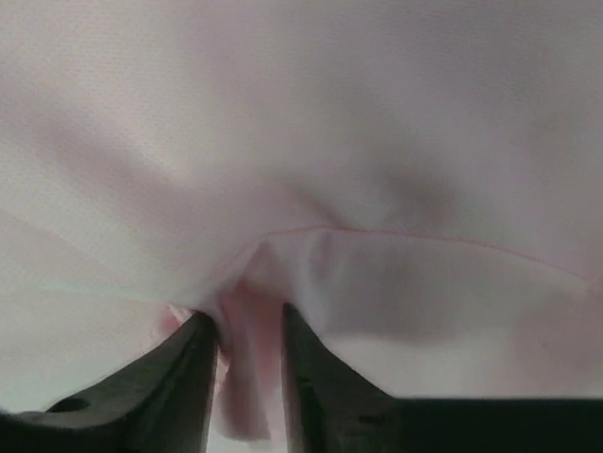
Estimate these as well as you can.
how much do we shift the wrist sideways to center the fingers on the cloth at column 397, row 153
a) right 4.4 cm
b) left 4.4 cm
a
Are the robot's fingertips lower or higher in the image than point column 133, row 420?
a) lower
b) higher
b
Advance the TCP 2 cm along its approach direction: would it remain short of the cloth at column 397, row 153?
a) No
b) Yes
b
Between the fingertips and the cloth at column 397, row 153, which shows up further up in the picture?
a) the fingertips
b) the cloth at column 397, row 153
b
